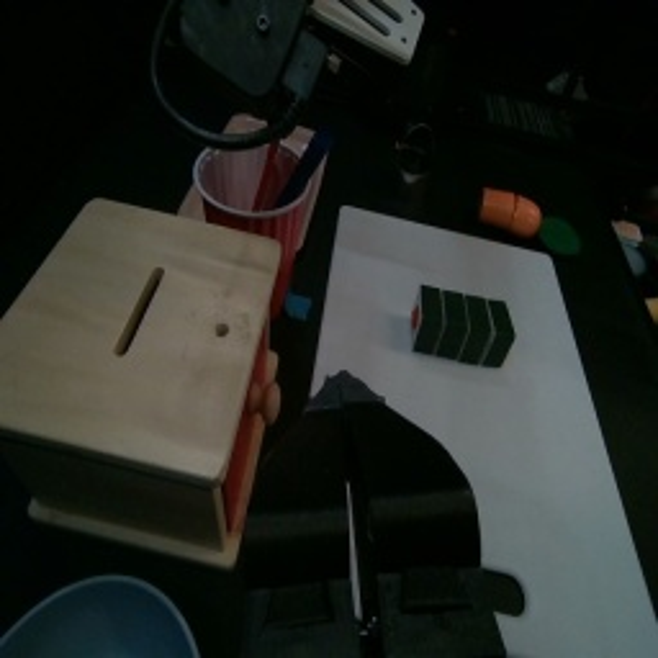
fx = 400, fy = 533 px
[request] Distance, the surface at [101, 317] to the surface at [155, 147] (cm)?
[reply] 32.7
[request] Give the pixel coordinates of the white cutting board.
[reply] [553, 440]
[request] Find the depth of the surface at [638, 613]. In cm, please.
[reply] 24.9
